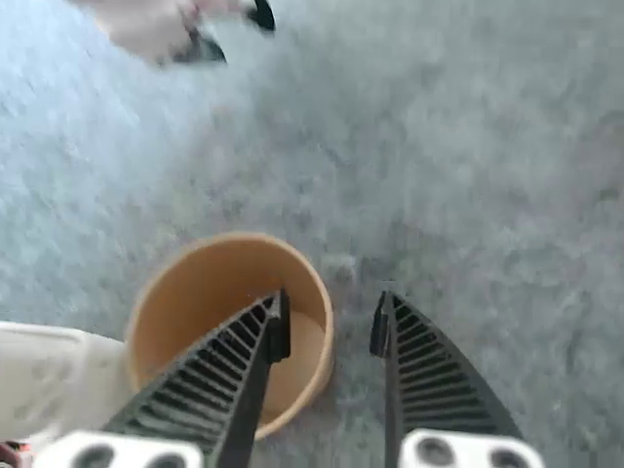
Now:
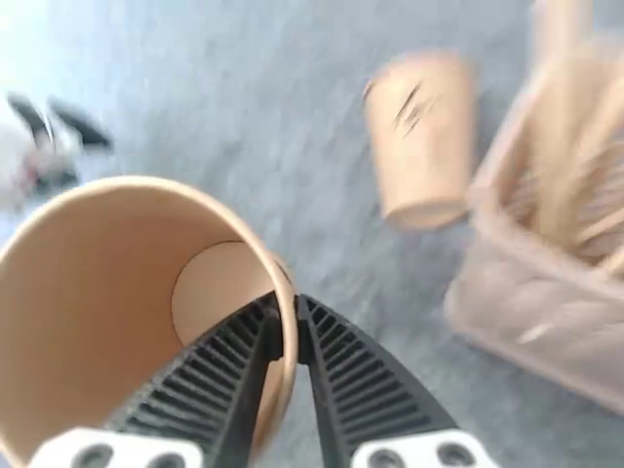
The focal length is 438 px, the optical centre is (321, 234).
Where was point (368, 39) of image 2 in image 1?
out of view
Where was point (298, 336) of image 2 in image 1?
moved
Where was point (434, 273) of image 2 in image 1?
out of view
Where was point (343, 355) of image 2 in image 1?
on the gripper
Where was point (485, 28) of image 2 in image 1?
out of view
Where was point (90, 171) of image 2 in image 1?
[246, 44]
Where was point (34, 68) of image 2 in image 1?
out of view
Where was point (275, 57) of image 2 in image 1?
out of view
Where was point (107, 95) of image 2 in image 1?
out of view
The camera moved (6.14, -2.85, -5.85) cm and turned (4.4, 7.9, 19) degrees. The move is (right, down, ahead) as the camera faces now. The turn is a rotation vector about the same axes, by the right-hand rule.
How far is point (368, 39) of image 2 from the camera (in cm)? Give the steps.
Match in image 1: out of view, so can't triangulate
Depth by eye ≈ 38.7 cm
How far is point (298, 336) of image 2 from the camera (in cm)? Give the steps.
Match in image 1: it moved, so can't triangulate
Depth by eye ≈ 12.3 cm
